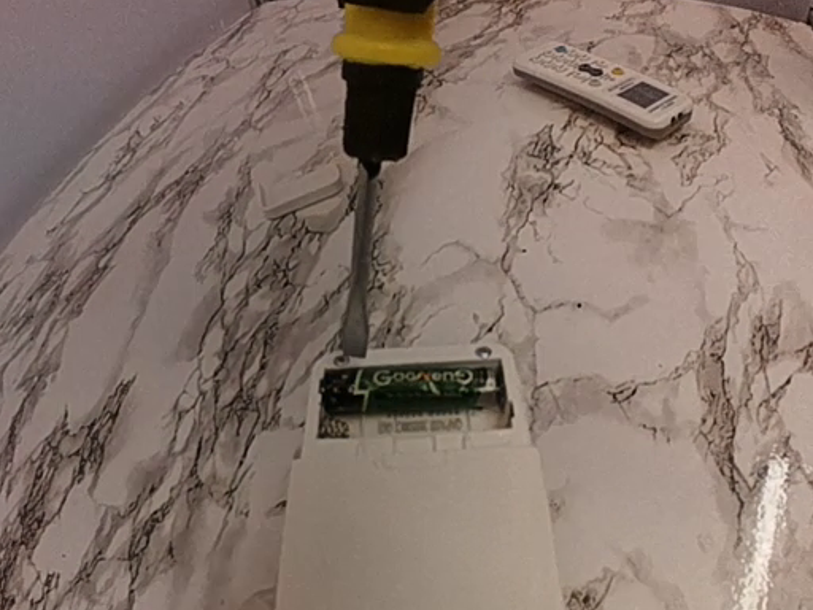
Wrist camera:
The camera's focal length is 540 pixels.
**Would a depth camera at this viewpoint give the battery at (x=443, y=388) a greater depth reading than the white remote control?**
no

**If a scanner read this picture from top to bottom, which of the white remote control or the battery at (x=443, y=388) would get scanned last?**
the battery

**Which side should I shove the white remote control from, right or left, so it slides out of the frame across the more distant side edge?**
right

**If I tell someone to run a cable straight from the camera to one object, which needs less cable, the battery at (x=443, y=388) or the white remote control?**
the battery

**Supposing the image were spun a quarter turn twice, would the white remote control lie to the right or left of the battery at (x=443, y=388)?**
left

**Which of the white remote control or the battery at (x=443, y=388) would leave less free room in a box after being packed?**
the white remote control

